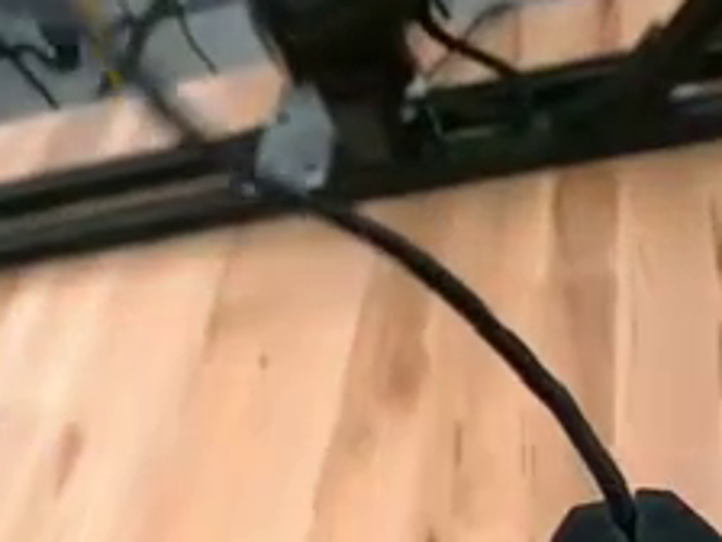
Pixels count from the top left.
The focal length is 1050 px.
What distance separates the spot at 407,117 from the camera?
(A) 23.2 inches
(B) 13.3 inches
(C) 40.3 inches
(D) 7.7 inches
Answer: A
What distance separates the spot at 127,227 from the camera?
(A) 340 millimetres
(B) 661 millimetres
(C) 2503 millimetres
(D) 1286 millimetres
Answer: B
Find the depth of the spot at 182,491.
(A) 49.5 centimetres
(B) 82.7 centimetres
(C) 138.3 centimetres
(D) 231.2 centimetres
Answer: A
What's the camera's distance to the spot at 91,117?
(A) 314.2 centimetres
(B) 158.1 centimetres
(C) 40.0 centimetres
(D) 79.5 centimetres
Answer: D
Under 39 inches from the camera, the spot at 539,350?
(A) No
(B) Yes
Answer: B
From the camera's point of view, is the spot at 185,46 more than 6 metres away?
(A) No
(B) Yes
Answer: A
